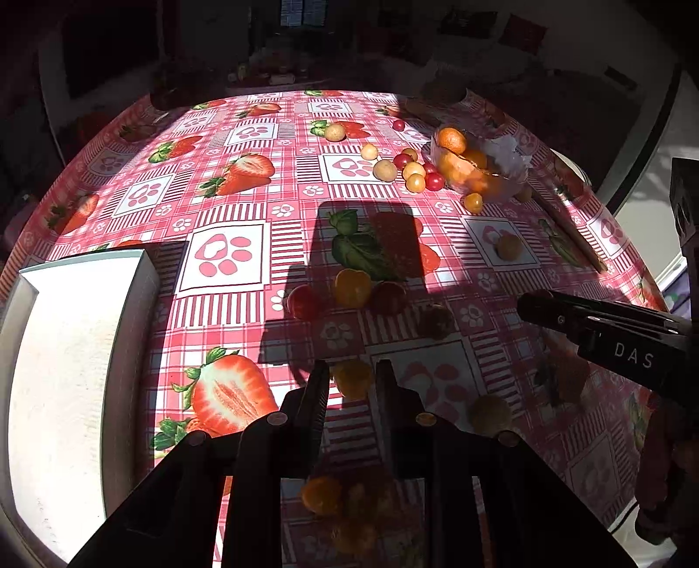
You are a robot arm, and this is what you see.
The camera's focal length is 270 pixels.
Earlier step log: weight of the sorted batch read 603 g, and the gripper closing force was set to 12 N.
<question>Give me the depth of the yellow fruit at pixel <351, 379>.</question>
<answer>roughly 13.2 centimetres</answer>
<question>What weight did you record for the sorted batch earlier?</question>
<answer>603 g</answer>
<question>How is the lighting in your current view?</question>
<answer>It is very uneven, with bright sunlight on parts of the tablecloth, heavy shadow in the foreground and a dark background.</answer>
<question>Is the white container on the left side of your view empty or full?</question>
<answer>Empty</answer>
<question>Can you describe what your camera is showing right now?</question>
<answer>A dark two-fingered gripper reaches over a table with a red and white strawberry-and-paw-print tablecloth, where small round fruit-like items are scattered near an open white box and a clear container of orange items.</answer>
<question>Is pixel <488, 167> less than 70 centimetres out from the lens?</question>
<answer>yes</answer>
